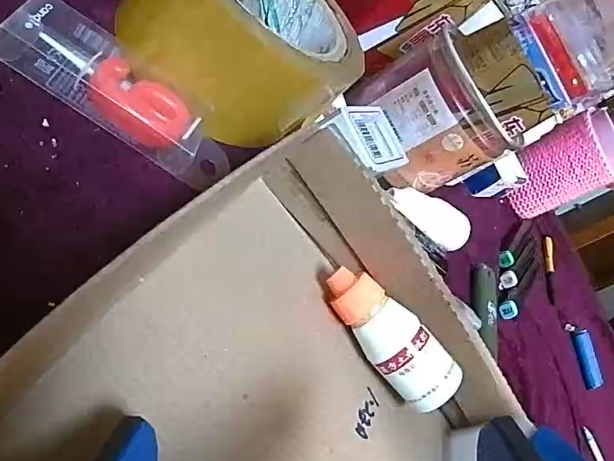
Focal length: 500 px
Prompt: If the photo were rotated 180 degrees, which side of the yellow tape roll at (183, 32) would the small bottle at (399, 347) be on, right or left?
Response: left

Prompt: To drag a selection box from the center of the small bottle at (399, 347) to the center of the yellow tape roll at (183, 32) in top-origin pixel coordinates, would the y displacement be negative or positive?
Response: negative

Prompt: If you rotated the image a half turn, which side of the yellow tape roll at (183, 32) would the small bottle at (399, 347) be on, left or right?
Response: left

